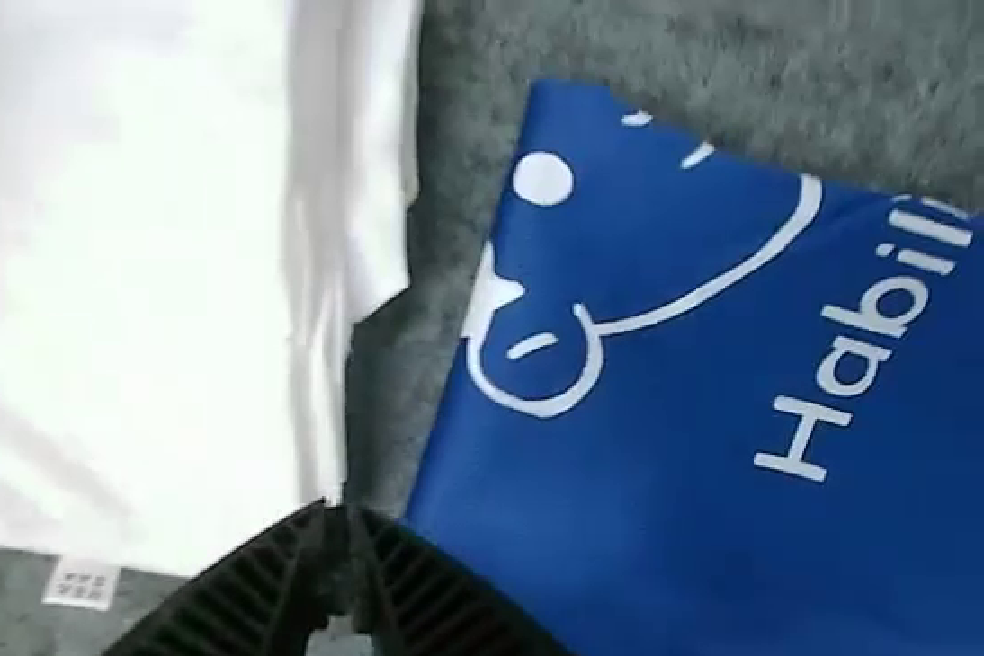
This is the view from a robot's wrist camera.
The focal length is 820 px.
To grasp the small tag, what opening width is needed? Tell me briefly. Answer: Best guess: 1.7 centimeters.
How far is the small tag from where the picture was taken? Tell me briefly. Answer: About 20.4 centimeters from the camera.
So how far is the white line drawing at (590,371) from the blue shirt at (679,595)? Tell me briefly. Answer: It comes to 6.0 centimeters.
